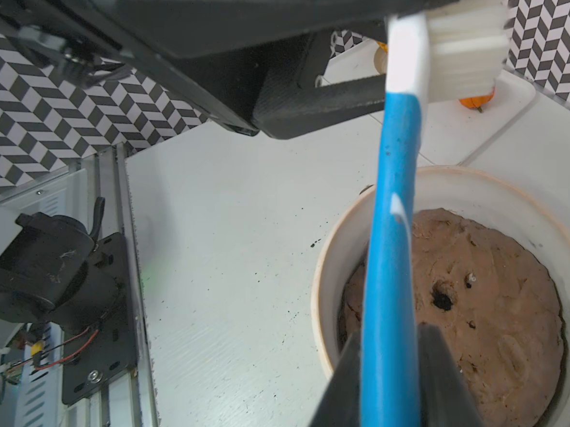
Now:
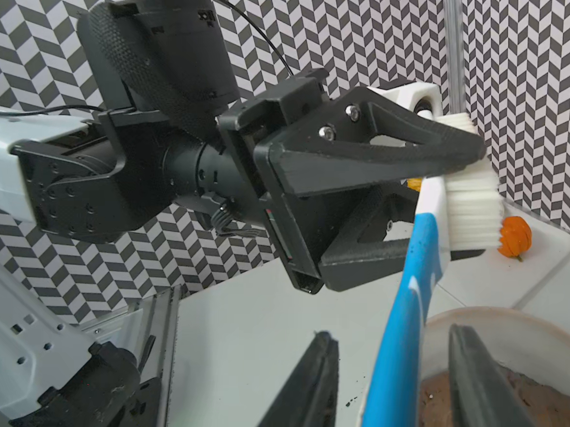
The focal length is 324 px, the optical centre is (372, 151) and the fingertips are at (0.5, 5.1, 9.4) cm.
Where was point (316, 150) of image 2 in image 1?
out of view
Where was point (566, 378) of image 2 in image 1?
[512, 224]
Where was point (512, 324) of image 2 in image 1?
[469, 181]
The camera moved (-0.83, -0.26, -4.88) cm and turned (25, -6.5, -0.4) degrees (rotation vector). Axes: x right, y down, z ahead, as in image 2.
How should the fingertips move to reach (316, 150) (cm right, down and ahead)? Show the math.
Match in image 1: out of view, so can't triangulate
Depth ≈ 12.4 cm
Right of the camera = (x - centre x) · depth / focal length = (316 - 372) · 12.4 / 324 = -2.1 cm
Down from the camera = (y - centre y) · depth / focal length = (150 - 151) · 12.4 / 324 = 0.0 cm
From the fingertips = (right, down, depth) - fingertips = (-2.1, 0.0, 12.4) - (0.5, 5.1, 9.4) = (-2.6, -5.1, 3.0) cm
Between the fingers? no
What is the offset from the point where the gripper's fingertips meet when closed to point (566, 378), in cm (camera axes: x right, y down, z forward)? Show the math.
Match in image 1: (512, 224)
Lens distortion: small, but non-square pixels can throw off triangulation
Depth ≈ 26.1 cm
Right of the camera ≈ 15.5 cm
Down from the camera ≈ 17.1 cm
From the fingertips = (right, down, depth) - fingertips = (15.5, 17.1, 26.1) - (0.5, 5.1, 9.4) = (15.0, 12.0, 16.7) cm
Between the fingers? no
